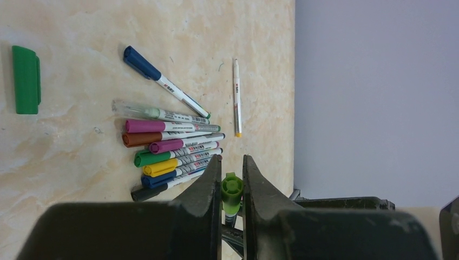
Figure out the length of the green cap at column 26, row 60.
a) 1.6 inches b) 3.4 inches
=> a
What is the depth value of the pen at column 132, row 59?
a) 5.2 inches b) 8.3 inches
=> b
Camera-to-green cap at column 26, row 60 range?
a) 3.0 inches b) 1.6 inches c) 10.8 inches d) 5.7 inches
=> d
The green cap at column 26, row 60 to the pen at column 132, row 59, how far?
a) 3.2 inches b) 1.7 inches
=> a
